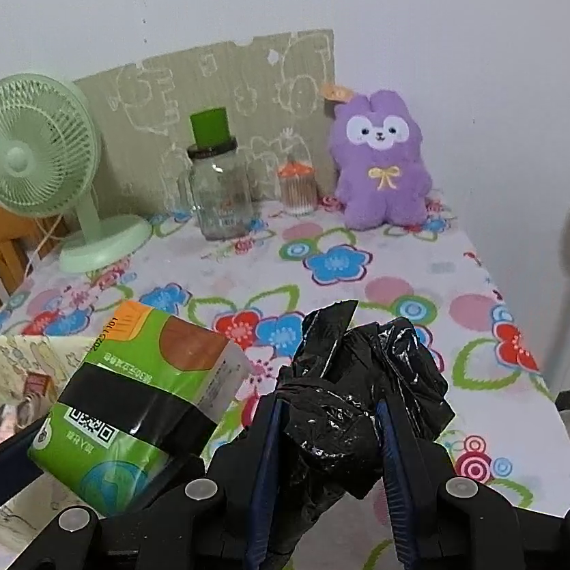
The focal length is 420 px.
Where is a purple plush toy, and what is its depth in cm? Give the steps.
Position in the image: (383, 184)
Edges: (338, 166), (421, 155)
Span in pixels = √((421 - 338)² + (166 - 155)²) = 84 px
Physical span ≈ 12.2 cm
Depth = focal length · physical span / span in pixels = 420 · 12.2 / 84 = 61.0 cm
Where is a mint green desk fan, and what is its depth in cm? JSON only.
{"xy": [34, 141], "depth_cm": 41.6}
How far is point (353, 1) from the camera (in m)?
0.528
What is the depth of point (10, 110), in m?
0.386
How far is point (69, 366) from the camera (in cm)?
29.1
